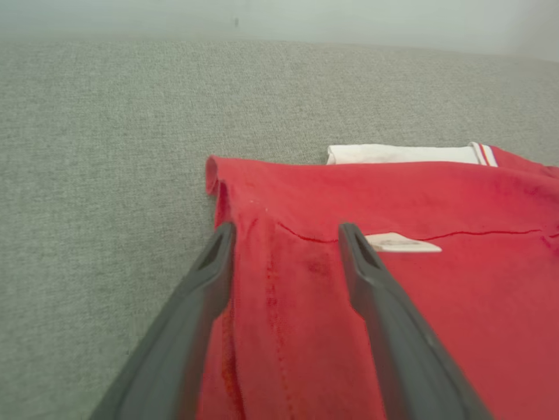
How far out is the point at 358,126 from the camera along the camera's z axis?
0.197 metres

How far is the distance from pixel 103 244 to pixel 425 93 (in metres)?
0.265

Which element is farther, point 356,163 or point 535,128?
point 535,128

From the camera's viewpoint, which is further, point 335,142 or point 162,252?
point 335,142

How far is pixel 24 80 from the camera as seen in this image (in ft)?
0.484

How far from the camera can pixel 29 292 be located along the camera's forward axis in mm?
103

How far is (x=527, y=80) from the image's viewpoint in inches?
12.96

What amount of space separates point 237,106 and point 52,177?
0.346ft

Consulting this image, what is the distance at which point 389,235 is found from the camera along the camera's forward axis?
0.472 ft

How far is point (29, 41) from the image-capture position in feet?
0.542

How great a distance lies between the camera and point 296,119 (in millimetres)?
185

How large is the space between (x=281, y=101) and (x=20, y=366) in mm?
186

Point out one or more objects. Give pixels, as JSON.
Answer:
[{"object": "red hem", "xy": [278, 280]}, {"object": "small white label", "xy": [400, 243]}]

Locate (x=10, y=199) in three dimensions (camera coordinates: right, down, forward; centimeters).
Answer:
(-11.5, -0.5, 11.6)

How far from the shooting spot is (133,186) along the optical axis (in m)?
0.133

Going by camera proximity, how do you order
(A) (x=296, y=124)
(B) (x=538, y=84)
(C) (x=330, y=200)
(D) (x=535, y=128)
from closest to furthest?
(C) (x=330, y=200) → (A) (x=296, y=124) → (D) (x=535, y=128) → (B) (x=538, y=84)

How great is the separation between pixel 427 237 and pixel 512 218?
7.3 centimetres

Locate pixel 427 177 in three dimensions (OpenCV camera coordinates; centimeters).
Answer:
(8.6, -1.9, 16.4)
